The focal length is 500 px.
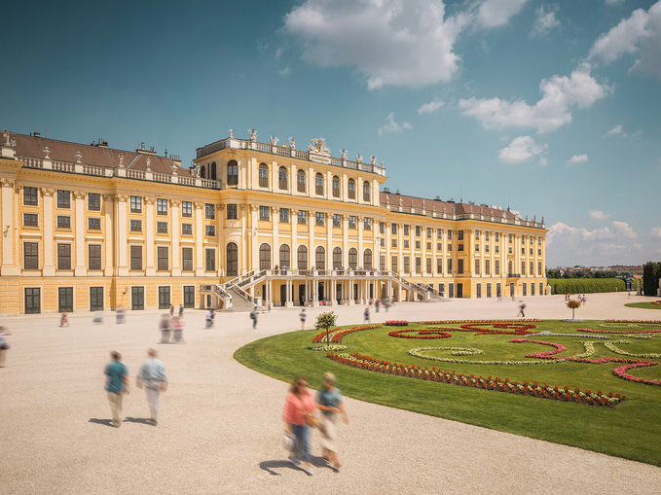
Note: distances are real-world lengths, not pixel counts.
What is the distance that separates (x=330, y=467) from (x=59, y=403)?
9924mm

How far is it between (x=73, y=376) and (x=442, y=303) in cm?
5938

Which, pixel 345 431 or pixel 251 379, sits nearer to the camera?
pixel 345 431

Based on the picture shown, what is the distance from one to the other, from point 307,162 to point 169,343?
4523cm

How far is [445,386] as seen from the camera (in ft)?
58.5

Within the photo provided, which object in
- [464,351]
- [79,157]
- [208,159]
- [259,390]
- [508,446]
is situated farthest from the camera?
[208,159]

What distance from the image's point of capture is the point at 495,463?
1060 cm

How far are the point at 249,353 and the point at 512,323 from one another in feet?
75.3

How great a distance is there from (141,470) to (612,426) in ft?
38.0

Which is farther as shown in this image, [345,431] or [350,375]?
[350,375]

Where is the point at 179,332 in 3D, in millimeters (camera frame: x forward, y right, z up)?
(29166, -8745, -4917)

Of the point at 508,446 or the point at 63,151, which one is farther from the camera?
the point at 63,151

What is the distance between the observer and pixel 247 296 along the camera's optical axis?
56959 millimetres

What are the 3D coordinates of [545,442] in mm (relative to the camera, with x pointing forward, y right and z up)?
(11819, 5165, -4695)

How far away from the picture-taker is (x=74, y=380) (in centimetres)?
1903

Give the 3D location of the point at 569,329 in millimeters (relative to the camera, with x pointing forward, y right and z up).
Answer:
(34070, 16524, -5663)

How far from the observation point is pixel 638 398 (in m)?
15.6

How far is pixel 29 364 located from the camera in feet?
73.4

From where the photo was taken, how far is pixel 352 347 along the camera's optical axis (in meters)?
27.7

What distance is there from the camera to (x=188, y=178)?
62.2 metres

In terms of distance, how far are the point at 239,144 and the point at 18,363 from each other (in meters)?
45.9

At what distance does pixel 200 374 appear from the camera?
20.2 metres

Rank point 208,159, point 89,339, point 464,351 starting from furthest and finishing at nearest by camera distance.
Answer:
1. point 208,159
2. point 89,339
3. point 464,351
